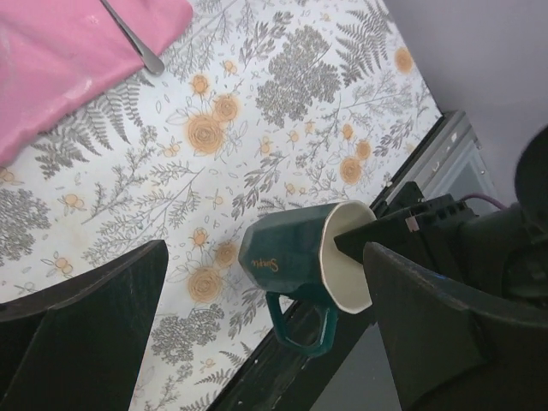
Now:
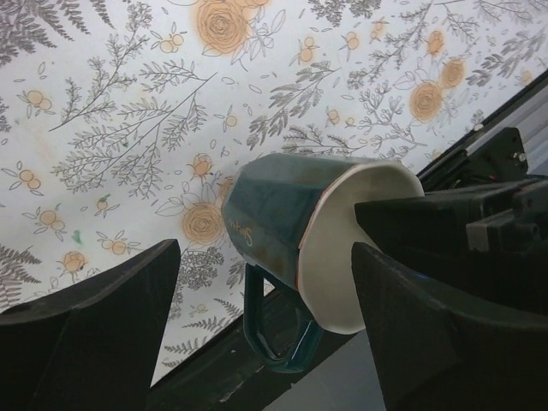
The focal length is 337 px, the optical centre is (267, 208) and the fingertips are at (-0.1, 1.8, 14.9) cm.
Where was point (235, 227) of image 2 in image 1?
[259, 264]
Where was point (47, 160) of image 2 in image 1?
[79, 247]
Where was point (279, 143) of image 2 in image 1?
[255, 212]
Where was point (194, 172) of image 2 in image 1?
[195, 243]
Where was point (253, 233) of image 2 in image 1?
[278, 260]
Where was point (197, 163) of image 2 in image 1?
[196, 236]
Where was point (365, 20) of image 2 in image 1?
[299, 122]
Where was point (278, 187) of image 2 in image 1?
[291, 225]
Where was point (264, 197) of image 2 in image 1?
[282, 234]
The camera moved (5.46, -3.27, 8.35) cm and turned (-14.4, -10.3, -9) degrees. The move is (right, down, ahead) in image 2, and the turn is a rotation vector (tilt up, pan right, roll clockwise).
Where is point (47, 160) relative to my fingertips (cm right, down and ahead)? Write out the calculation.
In image 1: (79, 247)
Lens distortion: small
With the camera's turn undone = (79, 247) rotated by (14.4, 10.3, 9) degrees = (153, 139)
Parallax in x = 153 - 47 = 106 px
Pixels from centre = 153 - 267 = -114 px
Depth = (focal length × move right - pixels from centre × move ahead) / parallax = (337 × 5.46 - (-114) × 8.35) / 106 = (1840.02 - (-951.9)) / 106 = 2791.92 / 106 = 26.3 cm
Right of the camera ≈ -17.4 cm
Down from the camera ≈ -3.8 cm
From the fingertips = (right, down, depth) - fingertips = (-17.4, -3.8, 26.3) - (-0.1, 1.8, 14.9) = (-17.3, -5.6, 11.4) cm
Would the fingertips close on that exact spot? no
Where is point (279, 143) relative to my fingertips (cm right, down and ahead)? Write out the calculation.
In image 1: (255, 212)
Lens distortion: small
With the camera's turn undone = (255, 212) rotated by (14.4, 10.3, 9) degrees = (323, 128)
Parallax in x = 323 - 279 = 44 px
Pixels from centre = 323 - 267 = 56 px
Depth = (focal length × move right - pixels from centre × move ahead) / parallax = (337 × 5.46 - 56 × 8.35) / 44 = (1840.02 - 467.6) / 44 = 1372.42 / 44 = 31.2 cm
Right of the camera = (x - centre x) × depth / focal length = (279 - 267) × 31.2 / 337 = 1.1 cm
Down from the camera = (y - centre y) × depth / focal length = (143 - 208) × 31.2 / 337 = -6.0 cm
From the fingertips = (right, down, depth) - fingertips = (1.1, -6.0, 31.2) - (-0.1, 1.8, 14.9) = (1.2, -7.8, 16.3) cm
Would the fingertips close on that exact spot? no
